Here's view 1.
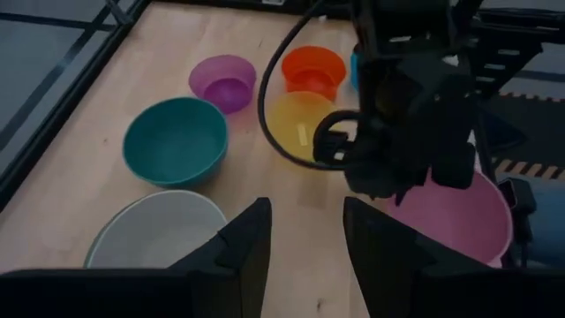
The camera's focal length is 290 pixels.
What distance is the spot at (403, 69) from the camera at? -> The estimated depth of the spot at (403, 69) from the camera is 227 mm.
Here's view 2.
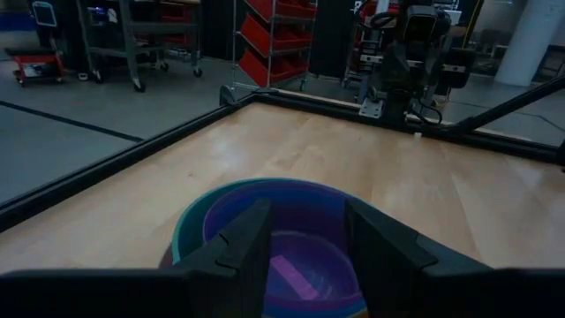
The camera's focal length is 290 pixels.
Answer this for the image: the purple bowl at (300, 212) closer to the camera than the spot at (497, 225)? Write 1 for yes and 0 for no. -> 1
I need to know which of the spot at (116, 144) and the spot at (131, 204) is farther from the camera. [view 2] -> Measured from the camera, the farther of the spot at (116, 144) and the spot at (131, 204) is the spot at (116, 144).
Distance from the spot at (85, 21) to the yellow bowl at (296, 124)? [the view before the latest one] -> The segment joining the yellow bowl at (296, 124) and the spot at (85, 21) has a length of 2091 mm.
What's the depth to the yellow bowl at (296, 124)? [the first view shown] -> The yellow bowl at (296, 124) is at a depth of 496 mm.
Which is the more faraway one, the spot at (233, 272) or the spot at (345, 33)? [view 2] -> Measured from the camera, the farther of the spot at (233, 272) and the spot at (345, 33) is the spot at (345, 33).
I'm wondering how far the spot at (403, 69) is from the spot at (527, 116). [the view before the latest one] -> Between the spot at (527, 116) and the spot at (403, 69), the distance is 1593 mm.
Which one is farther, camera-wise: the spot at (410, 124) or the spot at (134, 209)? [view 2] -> Comparing the spot at (134, 209) and the spot at (410, 124), the more distant object is the spot at (410, 124).
